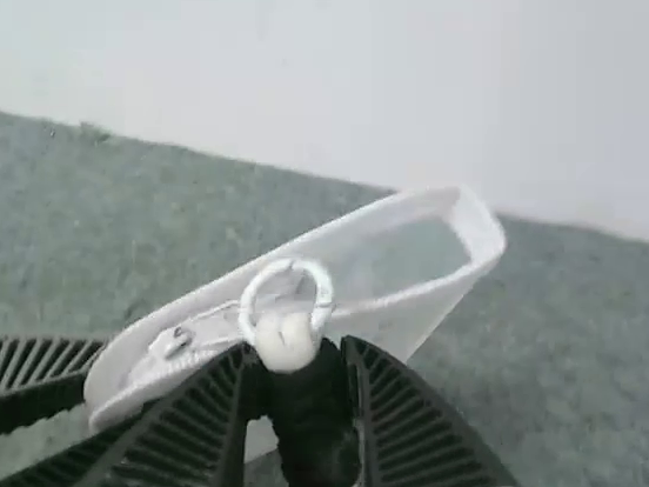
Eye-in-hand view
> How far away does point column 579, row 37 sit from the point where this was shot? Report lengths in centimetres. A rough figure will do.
41
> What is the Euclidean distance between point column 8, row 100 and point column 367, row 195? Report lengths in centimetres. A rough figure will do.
42
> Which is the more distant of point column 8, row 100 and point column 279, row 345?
point column 8, row 100
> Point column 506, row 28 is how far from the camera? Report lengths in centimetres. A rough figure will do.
42
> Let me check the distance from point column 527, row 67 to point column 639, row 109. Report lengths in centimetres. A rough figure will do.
10
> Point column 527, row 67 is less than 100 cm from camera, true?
Yes
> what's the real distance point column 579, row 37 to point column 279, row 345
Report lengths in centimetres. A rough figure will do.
40
